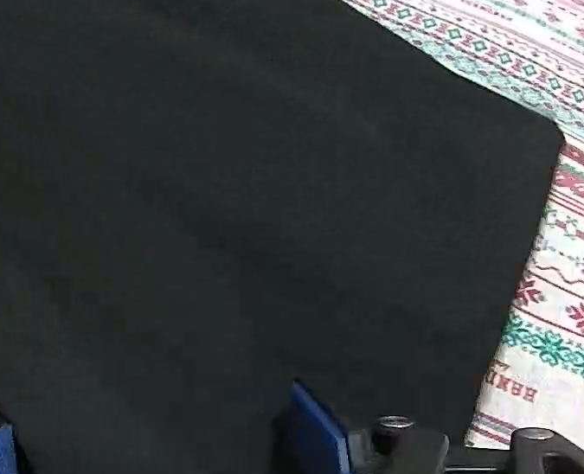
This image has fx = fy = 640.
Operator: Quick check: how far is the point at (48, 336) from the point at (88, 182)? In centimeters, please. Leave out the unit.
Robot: 6.5
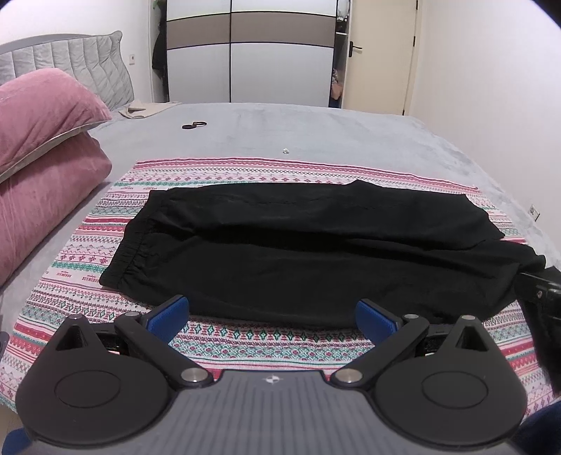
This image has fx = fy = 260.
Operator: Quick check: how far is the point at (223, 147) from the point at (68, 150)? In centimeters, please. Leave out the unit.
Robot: 45.7
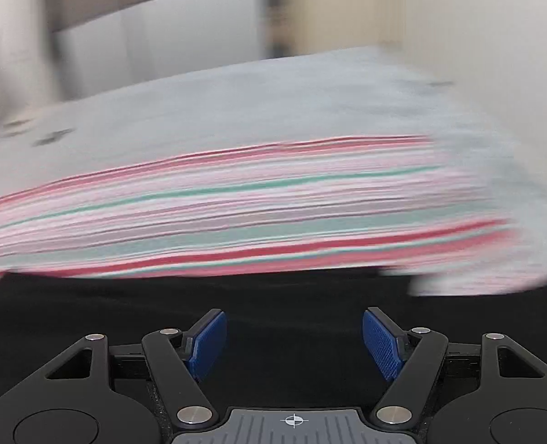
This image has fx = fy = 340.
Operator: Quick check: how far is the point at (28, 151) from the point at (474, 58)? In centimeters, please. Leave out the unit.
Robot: 206.7
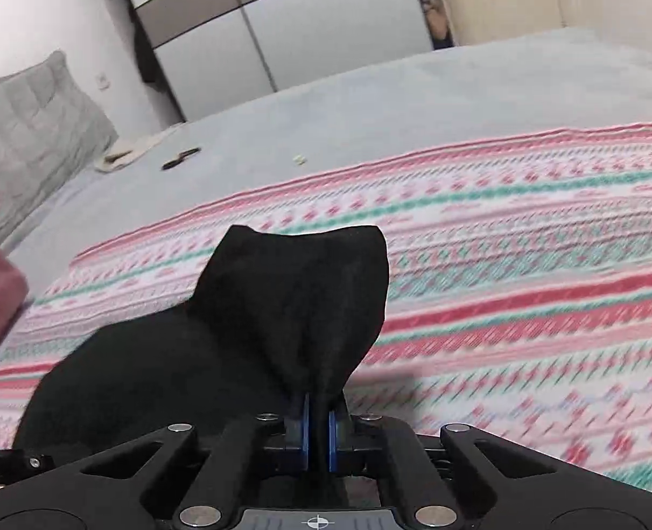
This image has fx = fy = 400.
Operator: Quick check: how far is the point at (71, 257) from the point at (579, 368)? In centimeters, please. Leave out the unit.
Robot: 85.4
